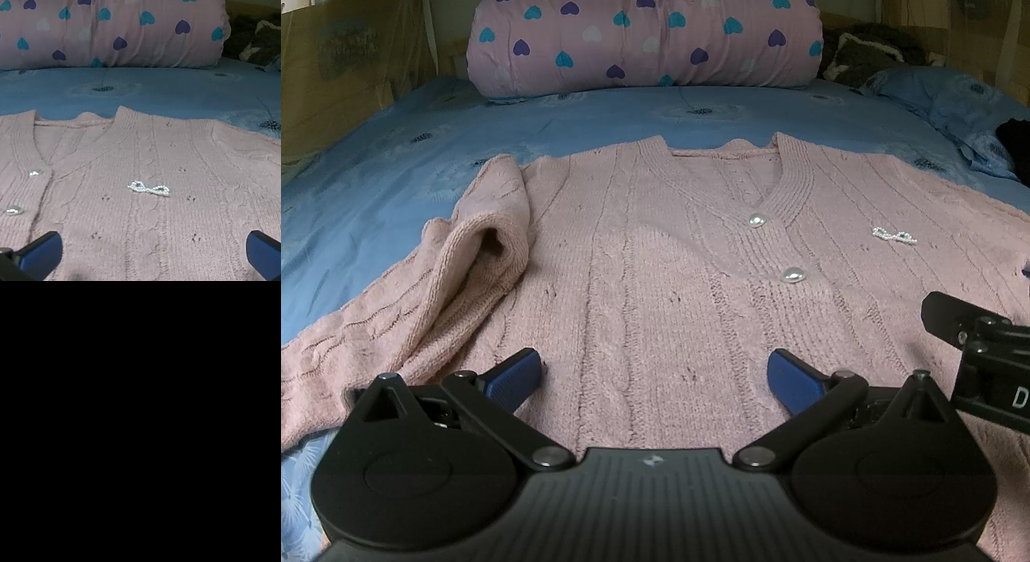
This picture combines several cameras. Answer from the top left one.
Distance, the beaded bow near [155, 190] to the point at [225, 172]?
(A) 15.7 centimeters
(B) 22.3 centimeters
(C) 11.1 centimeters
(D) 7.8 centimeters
(D) 7.8 centimeters

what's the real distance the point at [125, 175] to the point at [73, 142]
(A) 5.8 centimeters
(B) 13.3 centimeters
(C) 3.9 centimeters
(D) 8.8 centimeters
(B) 13.3 centimeters

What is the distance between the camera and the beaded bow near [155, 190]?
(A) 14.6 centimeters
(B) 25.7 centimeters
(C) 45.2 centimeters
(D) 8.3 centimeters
(B) 25.7 centimeters

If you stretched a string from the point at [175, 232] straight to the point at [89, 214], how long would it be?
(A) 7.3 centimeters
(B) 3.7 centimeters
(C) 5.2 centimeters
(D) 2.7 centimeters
(A) 7.3 centimeters

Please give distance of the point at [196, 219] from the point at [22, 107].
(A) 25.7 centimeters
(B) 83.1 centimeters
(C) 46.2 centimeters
(C) 46.2 centimeters

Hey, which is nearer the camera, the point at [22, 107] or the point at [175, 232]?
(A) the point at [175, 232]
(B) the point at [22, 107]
(A) the point at [175, 232]

